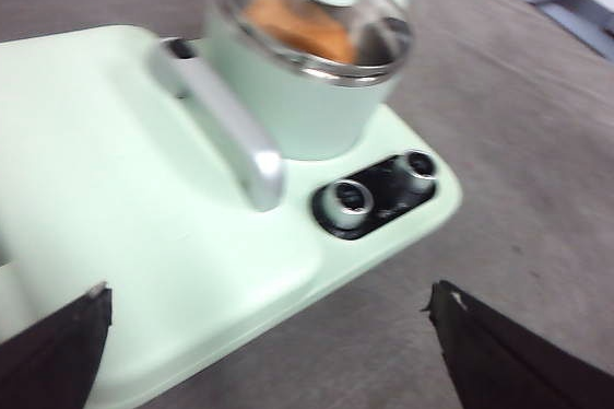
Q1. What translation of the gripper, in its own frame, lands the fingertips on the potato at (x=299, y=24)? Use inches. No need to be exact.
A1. 1 right, 2 up, 12 forward

